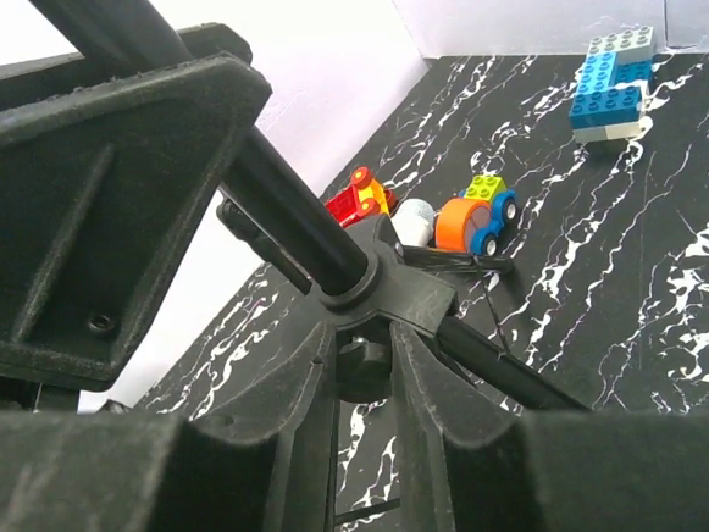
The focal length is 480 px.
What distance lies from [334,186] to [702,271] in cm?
48.9

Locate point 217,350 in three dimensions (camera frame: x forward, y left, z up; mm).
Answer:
(642, 182, -113)

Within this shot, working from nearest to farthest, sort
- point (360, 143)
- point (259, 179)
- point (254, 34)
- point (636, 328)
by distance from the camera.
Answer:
point (259, 179) → point (636, 328) → point (254, 34) → point (360, 143)

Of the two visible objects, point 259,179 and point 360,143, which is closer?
point 259,179

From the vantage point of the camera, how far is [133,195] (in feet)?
0.359

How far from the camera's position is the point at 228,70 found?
10.5 cm

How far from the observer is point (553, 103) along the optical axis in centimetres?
57.7

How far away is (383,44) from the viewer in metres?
0.783

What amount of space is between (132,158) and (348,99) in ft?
2.341

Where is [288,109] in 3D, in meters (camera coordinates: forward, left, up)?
(0.718, 0.098, 0.233)

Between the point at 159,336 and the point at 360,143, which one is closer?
the point at 159,336

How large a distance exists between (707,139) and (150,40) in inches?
19.77

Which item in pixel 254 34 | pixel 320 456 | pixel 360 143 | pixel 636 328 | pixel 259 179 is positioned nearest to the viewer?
pixel 320 456

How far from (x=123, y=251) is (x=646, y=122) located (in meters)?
0.531

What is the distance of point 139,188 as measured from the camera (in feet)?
0.358

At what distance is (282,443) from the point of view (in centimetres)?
6.7

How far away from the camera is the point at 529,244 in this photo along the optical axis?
0.472m

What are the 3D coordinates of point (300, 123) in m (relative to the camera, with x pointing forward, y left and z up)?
(0.737, 0.082, 0.217)

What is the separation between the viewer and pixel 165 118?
10.4 centimetres

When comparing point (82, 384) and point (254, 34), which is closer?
point (82, 384)

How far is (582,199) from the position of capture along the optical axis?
470 millimetres

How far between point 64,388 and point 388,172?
0.592 meters

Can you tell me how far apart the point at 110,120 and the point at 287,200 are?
0.049 metres
